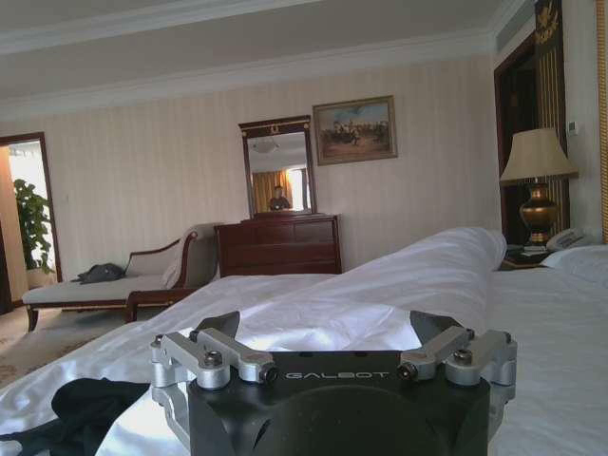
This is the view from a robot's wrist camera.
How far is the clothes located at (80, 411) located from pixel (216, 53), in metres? roughly 3.53 metres
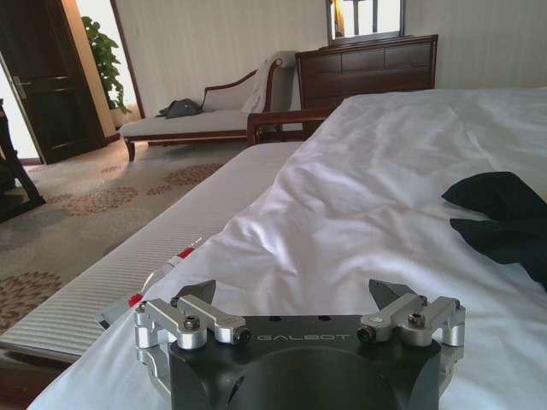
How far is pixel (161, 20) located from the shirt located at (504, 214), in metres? roughly 4.14 metres
